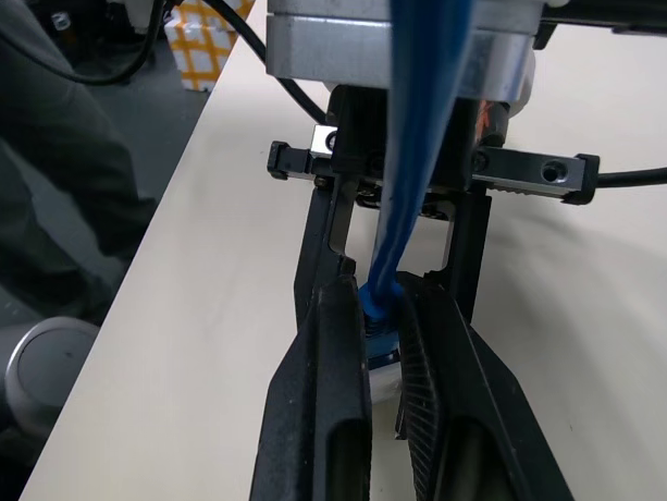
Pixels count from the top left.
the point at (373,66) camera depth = 0.072 m
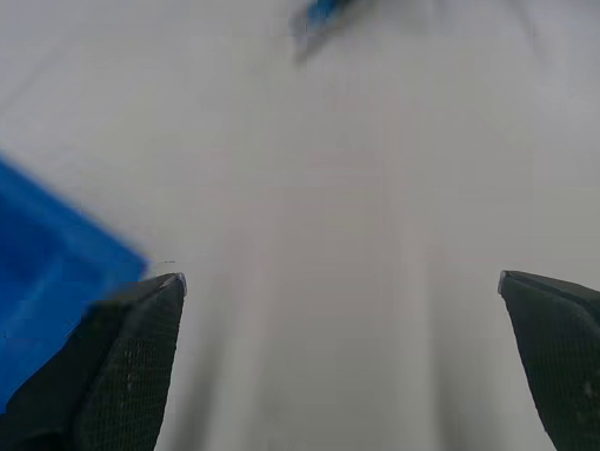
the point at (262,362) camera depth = 0.173 m
